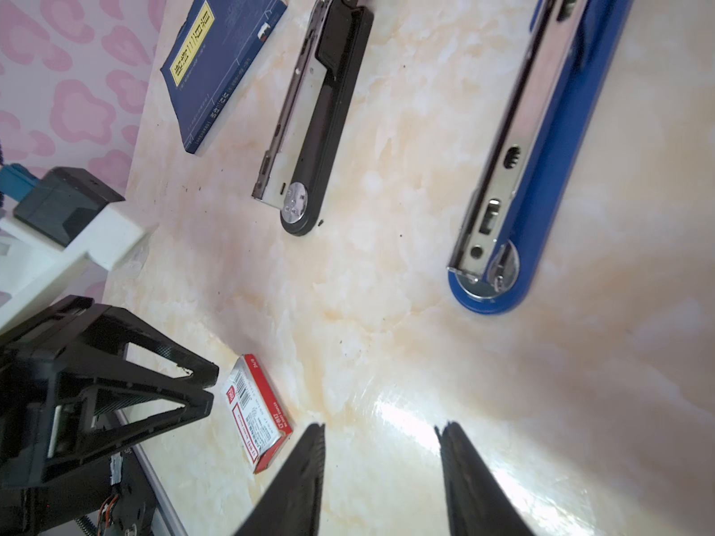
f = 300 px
**Check which of the black stapler seen at (325,115) and the blue stapler seen at (558,186) is farther from the camera.**
the black stapler

**In this picture, how far from the camera is the surface at (367,127) in millimetres?**
around 199 millimeters

**Now find how far the black stapler seen at (325,115) is from the blue stapler seen at (558,186). In millimetres, please.**
around 157 millimeters

